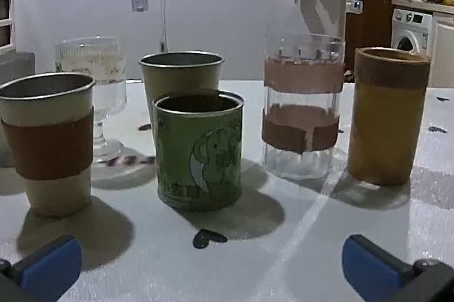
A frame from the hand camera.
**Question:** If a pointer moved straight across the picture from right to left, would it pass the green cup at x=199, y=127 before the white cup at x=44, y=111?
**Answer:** yes

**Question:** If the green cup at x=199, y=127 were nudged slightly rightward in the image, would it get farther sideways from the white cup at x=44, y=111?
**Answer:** yes

